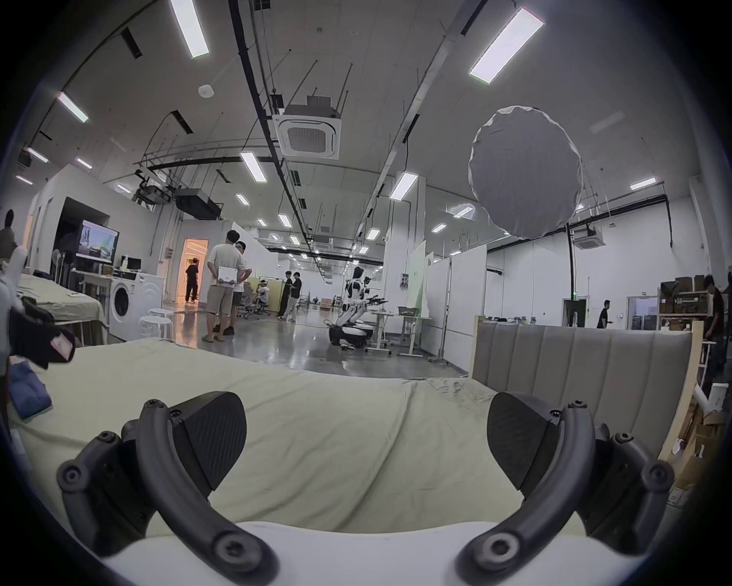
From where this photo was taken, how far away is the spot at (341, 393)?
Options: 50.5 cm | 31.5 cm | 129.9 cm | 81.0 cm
81.0 cm
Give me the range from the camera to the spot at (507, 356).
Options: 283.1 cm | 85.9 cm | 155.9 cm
85.9 cm
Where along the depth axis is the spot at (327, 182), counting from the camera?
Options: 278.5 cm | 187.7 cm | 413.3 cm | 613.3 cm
613.3 cm
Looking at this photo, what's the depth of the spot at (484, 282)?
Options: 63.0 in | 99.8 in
99.8 in
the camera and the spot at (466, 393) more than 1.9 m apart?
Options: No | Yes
No
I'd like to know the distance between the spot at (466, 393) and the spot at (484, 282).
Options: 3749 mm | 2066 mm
2066 mm
